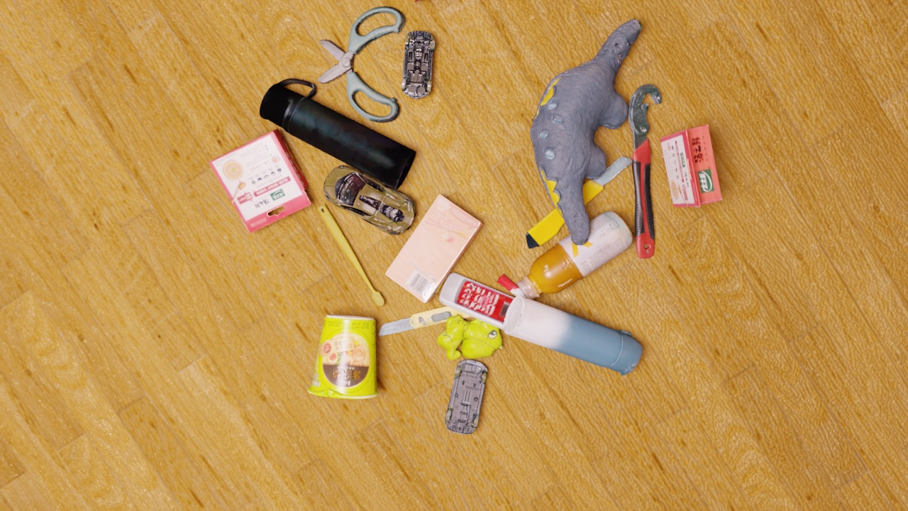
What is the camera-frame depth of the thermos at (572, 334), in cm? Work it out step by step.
Edge pixels: (506, 312), (640, 358)
Real span across the line of sight ≈ 22.2 cm
Span in pixels = sqrt((640 - 506)^2 + (358 - 312)^2) = 142 px
Focal length ≈ 650 px
Distance from the camera = focal length * real span / span in pixels = 650 * 22.2 / 142 = 101.6 cm
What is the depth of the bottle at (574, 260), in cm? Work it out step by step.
Edge pixels: (523, 293), (626, 223)
Real span across the line of sight ≈ 19.4 cm
Span in pixels = sqrt((626 - 523)^2 + (293 - 223)^2) = 125 px
Distance from the camera = focal length * real span / span in pixels = 650 * 19.4 / 125 = 100.9 cm
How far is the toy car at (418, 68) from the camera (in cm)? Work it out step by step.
Edge pixels: (421, 30), (415, 98)
Real span across the line of sight ≈ 10.7 cm
Span in pixels = sqrt((421 - 415)^2 + (98 - 30)^2) = 68 px
Distance from the camera = focal length * real span / span in pixels = 650 * 10.7 / 68 = 102.3 cm
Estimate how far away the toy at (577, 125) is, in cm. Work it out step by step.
Edge pixels: (638, 21), (569, 234)
Real span across the line of sight ≈ 33.9 cm
Span in pixels = sqrt((638 - 569)^2 + (234 - 21)^2) = 224 px
Distance from the camera = focal length * real span / span in pixels = 650 * 33.9 / 224 = 98.4 cm
